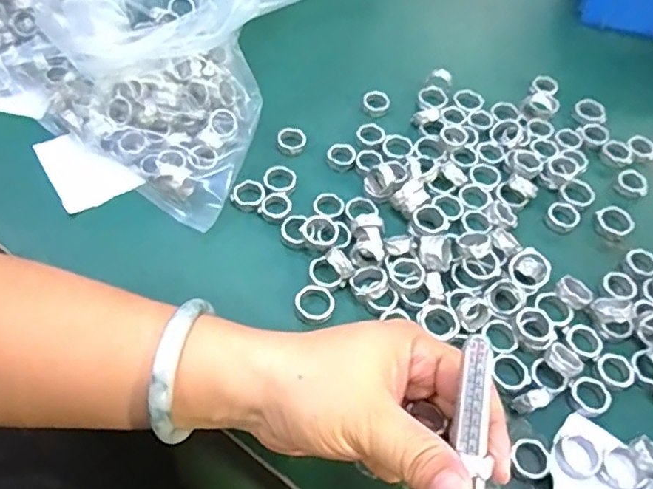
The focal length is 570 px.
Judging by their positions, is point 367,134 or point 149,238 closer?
point 149,238

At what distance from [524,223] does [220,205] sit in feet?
0.697

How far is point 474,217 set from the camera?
39.4cm

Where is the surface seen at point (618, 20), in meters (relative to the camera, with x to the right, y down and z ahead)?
(0.255, -0.197, 0.518)

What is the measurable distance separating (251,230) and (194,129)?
8.9cm

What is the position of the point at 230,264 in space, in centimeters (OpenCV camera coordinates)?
(-6.1, 1.2, 35.7)

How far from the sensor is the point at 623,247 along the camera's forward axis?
0.396 m

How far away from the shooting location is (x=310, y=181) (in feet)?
1.329

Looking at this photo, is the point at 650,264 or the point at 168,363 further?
the point at 650,264

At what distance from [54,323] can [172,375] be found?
60 millimetres

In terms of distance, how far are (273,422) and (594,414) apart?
0.612 feet

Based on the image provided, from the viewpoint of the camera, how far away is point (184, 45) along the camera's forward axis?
0.362 meters

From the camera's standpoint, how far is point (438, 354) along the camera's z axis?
0.826ft

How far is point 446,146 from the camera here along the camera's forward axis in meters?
0.419

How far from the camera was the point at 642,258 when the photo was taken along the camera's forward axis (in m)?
0.384

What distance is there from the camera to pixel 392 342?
25.2 centimetres

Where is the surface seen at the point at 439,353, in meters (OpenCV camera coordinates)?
(0.049, 0.047, 0.252)

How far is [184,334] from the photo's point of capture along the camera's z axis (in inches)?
10.03

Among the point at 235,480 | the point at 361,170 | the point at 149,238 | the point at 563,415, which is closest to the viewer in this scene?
the point at 563,415

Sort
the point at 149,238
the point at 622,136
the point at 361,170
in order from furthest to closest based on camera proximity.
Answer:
the point at 622,136, the point at 361,170, the point at 149,238

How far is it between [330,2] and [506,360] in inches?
13.49

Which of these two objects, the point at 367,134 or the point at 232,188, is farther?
the point at 367,134

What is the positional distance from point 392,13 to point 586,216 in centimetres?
24.5
